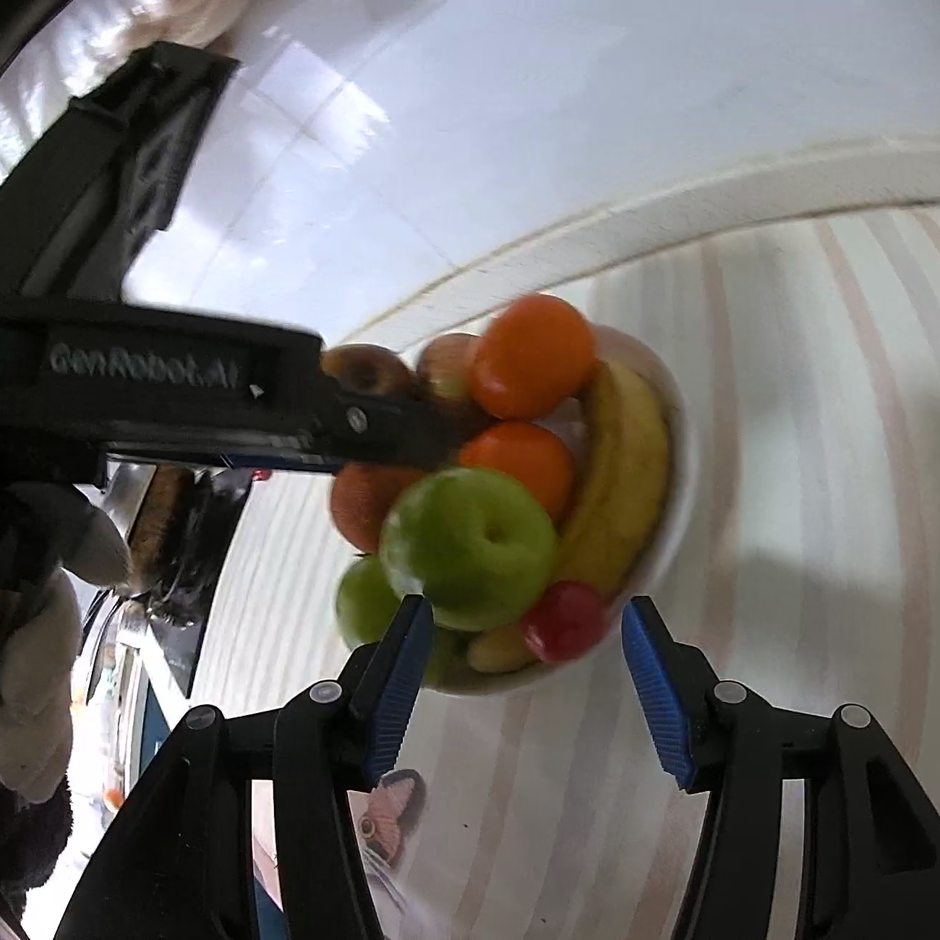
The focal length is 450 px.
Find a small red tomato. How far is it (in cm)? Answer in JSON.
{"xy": [566, 621], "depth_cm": 14.1}
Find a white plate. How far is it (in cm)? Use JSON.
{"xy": [614, 344], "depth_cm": 21.1}
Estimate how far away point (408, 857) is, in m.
0.177
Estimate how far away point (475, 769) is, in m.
0.185
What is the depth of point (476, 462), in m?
0.189
